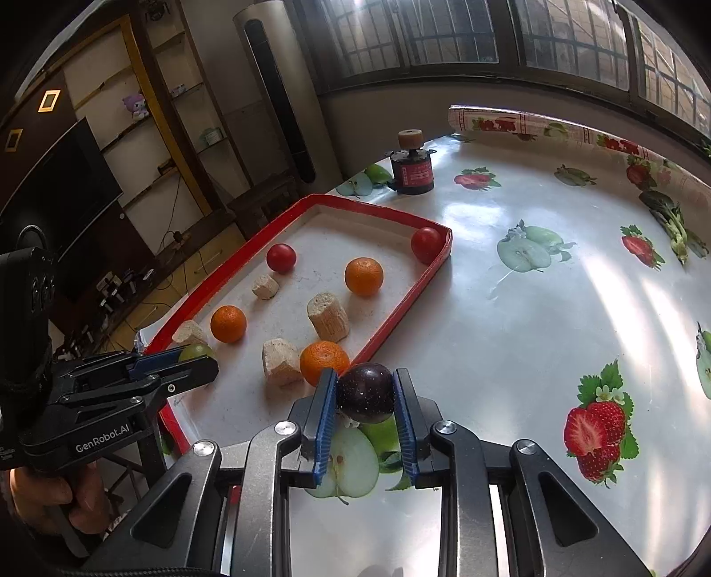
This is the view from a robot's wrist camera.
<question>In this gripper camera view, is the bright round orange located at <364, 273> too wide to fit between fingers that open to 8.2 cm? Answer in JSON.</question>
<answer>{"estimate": false}</answer>
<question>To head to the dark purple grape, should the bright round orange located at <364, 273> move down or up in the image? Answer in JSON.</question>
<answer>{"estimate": "down"}</answer>
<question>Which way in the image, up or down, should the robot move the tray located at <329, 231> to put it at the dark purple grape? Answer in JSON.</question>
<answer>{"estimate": "down"}</answer>
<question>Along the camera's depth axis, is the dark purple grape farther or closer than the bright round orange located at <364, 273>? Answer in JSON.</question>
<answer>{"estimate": "closer"}</answer>
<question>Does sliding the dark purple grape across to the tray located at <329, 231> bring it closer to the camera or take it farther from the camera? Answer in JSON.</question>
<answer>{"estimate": "farther"}</answer>
